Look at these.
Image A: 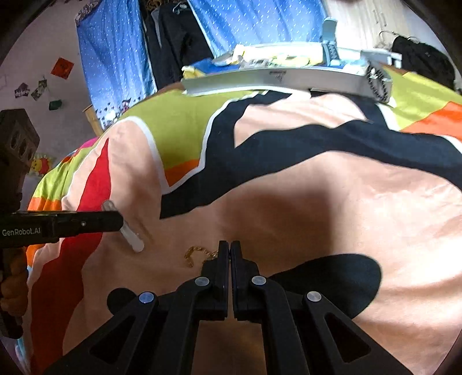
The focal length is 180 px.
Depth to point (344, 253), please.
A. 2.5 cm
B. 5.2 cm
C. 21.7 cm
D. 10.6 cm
D
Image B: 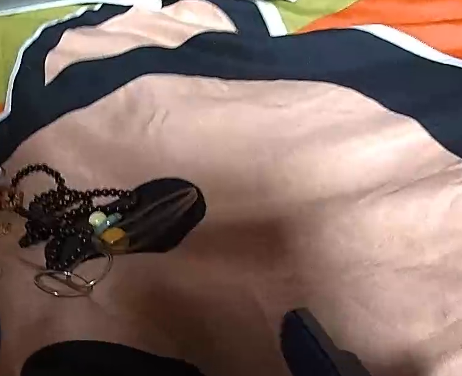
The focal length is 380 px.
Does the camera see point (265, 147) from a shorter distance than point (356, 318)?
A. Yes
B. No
B
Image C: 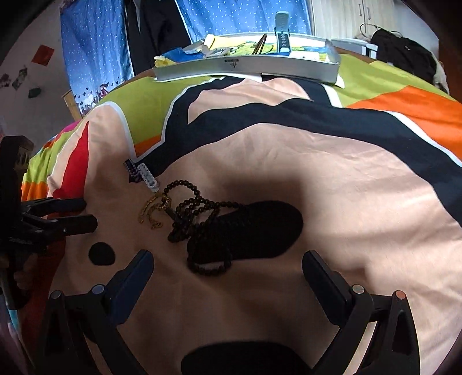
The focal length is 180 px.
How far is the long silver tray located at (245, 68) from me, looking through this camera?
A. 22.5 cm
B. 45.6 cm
A
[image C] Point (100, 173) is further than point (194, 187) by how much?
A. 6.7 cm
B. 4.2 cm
B
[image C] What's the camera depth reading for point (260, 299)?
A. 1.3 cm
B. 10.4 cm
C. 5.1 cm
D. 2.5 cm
B
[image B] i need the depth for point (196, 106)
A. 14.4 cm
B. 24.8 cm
B
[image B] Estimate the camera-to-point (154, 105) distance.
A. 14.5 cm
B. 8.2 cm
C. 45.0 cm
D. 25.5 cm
D
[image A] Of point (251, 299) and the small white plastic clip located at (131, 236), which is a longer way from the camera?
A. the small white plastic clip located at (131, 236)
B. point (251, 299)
A
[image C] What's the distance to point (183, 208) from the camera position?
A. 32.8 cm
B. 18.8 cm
B
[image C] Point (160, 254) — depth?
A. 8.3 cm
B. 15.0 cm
B
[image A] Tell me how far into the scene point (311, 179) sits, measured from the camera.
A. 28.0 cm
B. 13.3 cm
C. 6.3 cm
B
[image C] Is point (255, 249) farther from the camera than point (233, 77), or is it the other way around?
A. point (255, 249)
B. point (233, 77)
B
